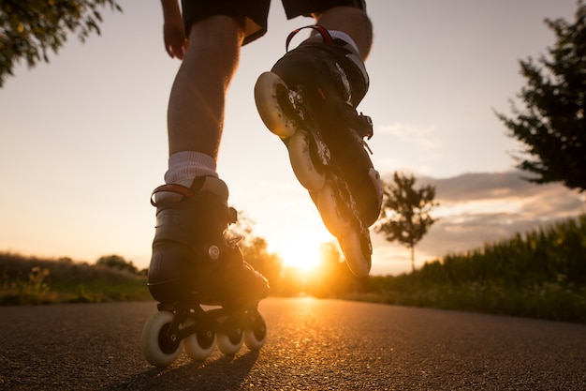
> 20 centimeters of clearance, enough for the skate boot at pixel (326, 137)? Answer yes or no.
yes
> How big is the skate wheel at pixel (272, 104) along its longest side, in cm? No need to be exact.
about 8 centimeters
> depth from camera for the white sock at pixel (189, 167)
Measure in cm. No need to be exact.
about 78 centimeters
